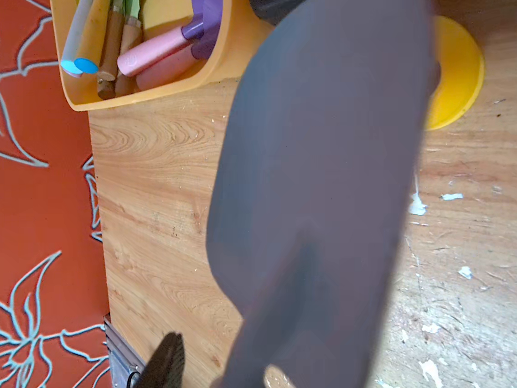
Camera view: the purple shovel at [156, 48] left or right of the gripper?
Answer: Left.
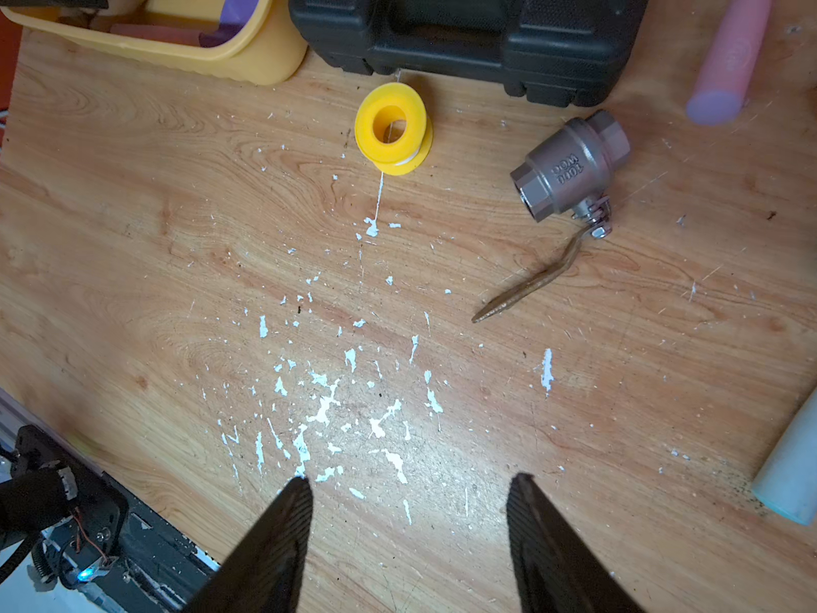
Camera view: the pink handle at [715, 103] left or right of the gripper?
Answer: Right.
